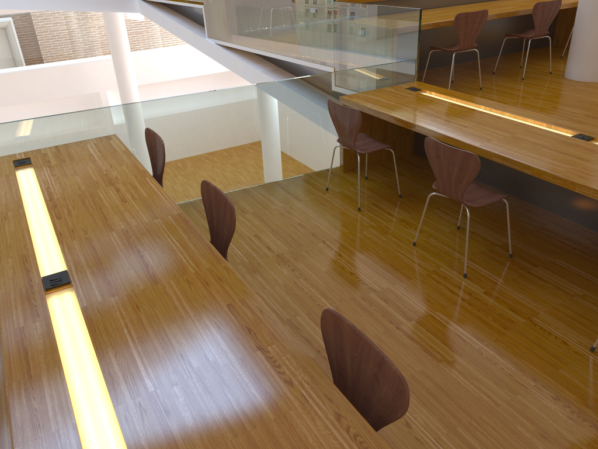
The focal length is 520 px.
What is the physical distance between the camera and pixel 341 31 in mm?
4823

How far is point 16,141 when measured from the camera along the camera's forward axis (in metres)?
3.15

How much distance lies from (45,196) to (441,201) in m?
2.48

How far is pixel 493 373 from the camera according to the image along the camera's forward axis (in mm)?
2184

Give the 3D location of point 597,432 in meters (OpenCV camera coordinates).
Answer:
(1.10, 0.76, 1.90)

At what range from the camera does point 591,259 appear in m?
2.90

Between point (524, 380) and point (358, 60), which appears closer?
point (524, 380)

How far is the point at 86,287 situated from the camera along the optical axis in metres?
1.81

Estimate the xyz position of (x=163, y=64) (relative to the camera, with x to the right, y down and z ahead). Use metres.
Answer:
(-3.62, -4.29, 13.85)

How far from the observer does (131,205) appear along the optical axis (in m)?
2.39

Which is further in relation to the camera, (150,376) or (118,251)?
(118,251)

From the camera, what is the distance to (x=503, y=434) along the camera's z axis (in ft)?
6.28

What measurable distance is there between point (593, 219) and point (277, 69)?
414 cm

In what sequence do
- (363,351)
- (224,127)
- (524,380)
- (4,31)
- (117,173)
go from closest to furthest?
(363,351) → (524,380) → (117,173) → (224,127) → (4,31)

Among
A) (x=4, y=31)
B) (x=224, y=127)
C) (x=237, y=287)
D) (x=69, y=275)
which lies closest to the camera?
(x=237, y=287)

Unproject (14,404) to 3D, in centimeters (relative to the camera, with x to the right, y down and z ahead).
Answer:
(-74, 47, 135)

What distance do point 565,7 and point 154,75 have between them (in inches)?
432

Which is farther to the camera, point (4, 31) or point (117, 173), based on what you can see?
point (4, 31)

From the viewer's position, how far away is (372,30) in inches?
176

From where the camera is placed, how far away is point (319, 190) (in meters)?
3.87

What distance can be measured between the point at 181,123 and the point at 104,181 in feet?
3.35

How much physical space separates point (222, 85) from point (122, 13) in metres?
4.41

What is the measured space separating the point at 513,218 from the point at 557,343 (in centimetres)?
120
